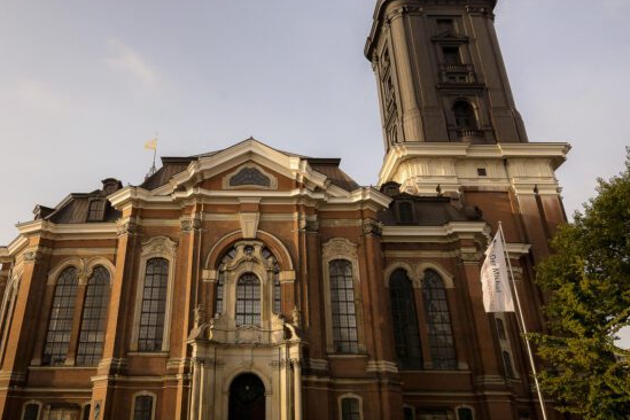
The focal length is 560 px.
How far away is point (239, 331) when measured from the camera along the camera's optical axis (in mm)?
28780

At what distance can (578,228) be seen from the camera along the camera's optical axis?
94.6 feet

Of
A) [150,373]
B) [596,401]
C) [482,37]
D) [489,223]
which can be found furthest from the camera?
[482,37]

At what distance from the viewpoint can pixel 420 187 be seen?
4231 cm

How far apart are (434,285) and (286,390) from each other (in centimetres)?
1174

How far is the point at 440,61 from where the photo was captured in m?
49.3

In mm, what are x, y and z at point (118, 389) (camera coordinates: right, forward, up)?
(-9857, 28068, -8874)

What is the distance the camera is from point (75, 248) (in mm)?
33215

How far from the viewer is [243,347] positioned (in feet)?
93.2

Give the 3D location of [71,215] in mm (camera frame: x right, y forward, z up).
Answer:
(-15657, 34700, -313)

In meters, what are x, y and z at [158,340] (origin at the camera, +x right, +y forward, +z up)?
(-8.36, 29.82, -6.83)

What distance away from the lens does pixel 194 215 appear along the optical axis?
3105 centimetres

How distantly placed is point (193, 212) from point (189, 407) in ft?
33.2

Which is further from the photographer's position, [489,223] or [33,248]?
[489,223]

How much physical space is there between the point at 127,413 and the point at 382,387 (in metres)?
12.6

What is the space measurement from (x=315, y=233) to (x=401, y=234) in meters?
6.04

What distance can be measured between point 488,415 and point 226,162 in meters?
19.4

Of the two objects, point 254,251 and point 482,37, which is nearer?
point 254,251

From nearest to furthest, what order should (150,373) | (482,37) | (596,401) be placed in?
1. (596,401)
2. (150,373)
3. (482,37)

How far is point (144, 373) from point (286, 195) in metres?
11.9

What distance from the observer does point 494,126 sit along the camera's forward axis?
152 ft

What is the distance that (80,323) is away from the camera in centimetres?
3179
